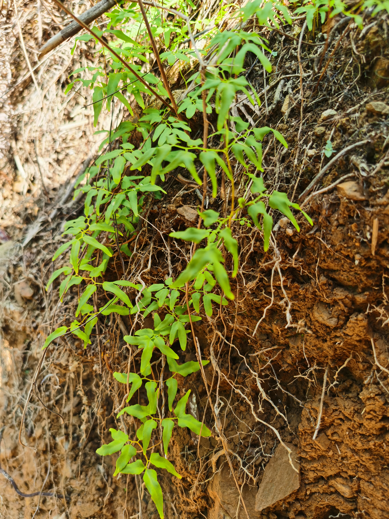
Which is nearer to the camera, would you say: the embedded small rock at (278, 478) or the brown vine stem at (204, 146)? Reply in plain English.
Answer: The brown vine stem is nearer.
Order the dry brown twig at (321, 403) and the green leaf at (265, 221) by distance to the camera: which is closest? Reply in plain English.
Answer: Pretty sure it's the green leaf.
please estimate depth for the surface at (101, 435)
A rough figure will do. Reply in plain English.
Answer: Maybe 0.55 m.
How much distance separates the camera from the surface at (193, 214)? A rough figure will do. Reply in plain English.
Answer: That's 0.48 m.
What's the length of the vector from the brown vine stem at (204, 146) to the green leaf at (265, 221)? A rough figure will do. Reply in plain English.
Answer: The distance is about 0.08 m.
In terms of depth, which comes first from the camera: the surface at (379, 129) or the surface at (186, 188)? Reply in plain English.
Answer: Should be the surface at (379, 129).
